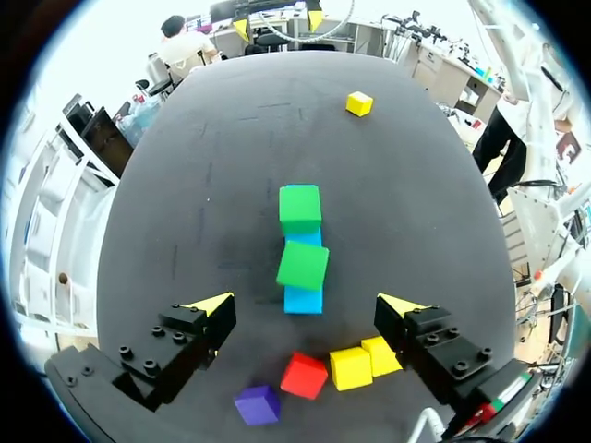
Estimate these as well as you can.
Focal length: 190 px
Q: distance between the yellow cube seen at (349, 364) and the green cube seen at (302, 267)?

The real-world distance between the yellow cube seen at (349, 364) and the green cube seen at (302, 267) is approximately 9.3 centimetres.

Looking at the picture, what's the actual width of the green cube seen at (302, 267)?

From the image, the width of the green cube seen at (302, 267) is estimated at 3.0 centimetres.

